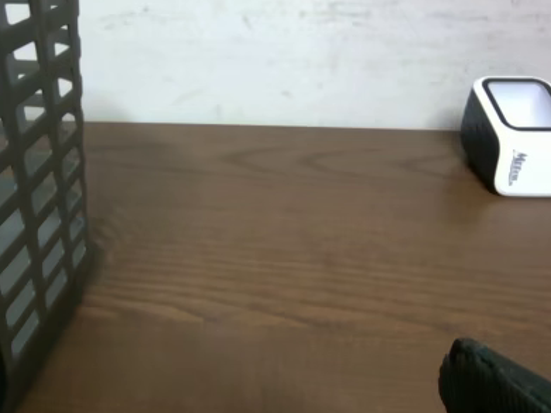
distance the point at (93, 48) and the point at (303, 202)
Use inches. Answer in JSON. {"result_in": 12.1}
Between the point at (303, 202) and the point at (278, 346), which is nearer the lens? Answer in JSON. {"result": "point at (278, 346)"}
Determine the distance from the point at (216, 54) to the point at (416, 141). Use inches. Answer in JSON. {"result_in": 10.5}
Which lies at a shorter distance from the camera: the point at (216, 54) or the point at (527, 284)? Answer in JSON. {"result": "point at (527, 284)"}
So which is further, the point at (416, 141) or the point at (522, 106)? Answer in JSON. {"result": "point at (416, 141)"}
